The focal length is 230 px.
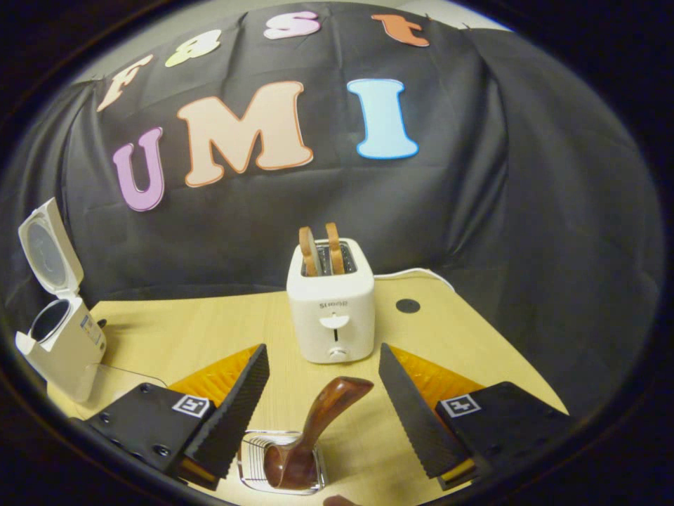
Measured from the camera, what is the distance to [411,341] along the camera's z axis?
0.371 meters

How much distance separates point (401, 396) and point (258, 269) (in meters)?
0.651

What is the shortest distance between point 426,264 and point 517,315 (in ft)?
1.319

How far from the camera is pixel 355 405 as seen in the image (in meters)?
0.253

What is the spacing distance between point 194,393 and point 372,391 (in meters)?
0.287

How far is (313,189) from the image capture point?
0.603 meters

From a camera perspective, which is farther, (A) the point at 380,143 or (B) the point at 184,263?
(B) the point at 184,263

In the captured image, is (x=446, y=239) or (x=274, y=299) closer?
(x=274, y=299)

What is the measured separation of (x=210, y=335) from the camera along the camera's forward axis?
40.3cm

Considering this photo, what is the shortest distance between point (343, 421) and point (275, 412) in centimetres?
9.9

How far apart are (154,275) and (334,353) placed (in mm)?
724

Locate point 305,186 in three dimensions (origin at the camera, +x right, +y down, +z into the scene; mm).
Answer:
(-87, -208, 597)

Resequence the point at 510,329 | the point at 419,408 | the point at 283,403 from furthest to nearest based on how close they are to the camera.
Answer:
the point at 510,329 > the point at 283,403 > the point at 419,408

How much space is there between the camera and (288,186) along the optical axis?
0.591 m

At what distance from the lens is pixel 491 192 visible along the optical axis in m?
0.569

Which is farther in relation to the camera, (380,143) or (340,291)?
(380,143)

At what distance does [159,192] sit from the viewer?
521 millimetres

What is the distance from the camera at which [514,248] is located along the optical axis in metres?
0.573

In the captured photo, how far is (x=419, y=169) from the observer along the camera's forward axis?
0.570 metres

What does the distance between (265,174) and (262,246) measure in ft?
0.784

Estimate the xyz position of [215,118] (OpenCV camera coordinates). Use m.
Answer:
(-0.338, -0.439, 0.466)

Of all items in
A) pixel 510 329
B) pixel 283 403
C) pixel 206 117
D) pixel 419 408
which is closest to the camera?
pixel 419 408

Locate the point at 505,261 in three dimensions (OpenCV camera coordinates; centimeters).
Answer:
(57.9, 2.9, 62.2)
